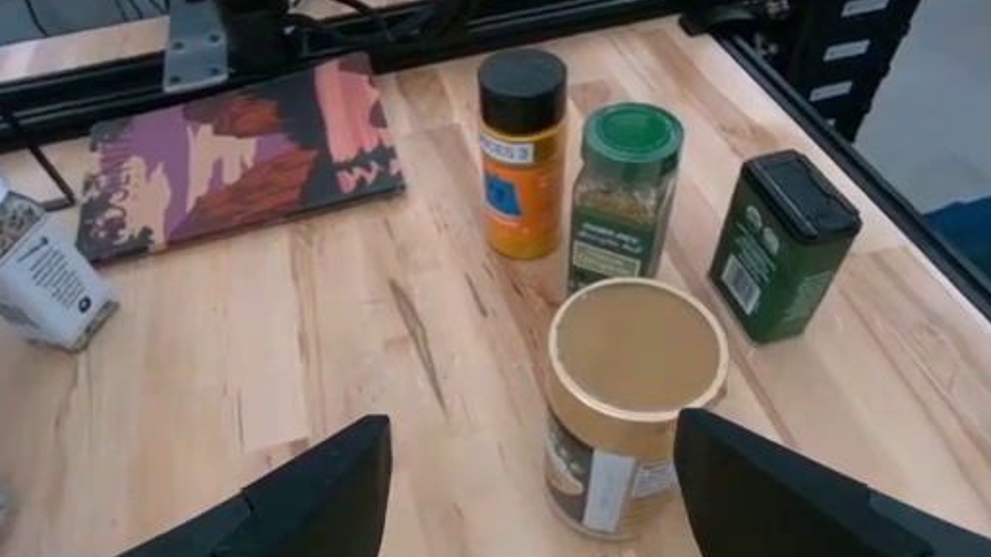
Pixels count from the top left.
Q: If a scanner read this picture from top to bottom, which of the black lid seen at <521, 72> or the tan-lidded jar seen at <637, 337> would get scanned first?
A: the black lid
Q: If I nudge the tan-lidded jar seen at <637, 337> horizontally to increase its separation from the gripper, does it move left or right?
A: right
